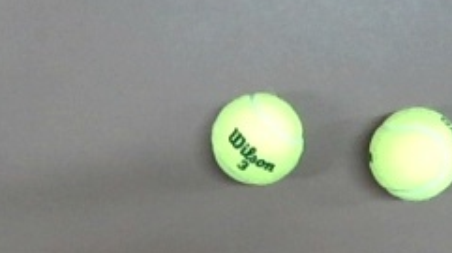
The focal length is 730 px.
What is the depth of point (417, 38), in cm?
54.7
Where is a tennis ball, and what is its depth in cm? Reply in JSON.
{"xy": [256, 130], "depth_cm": 50.9}
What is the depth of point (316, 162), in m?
0.572
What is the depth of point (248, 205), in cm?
58.3
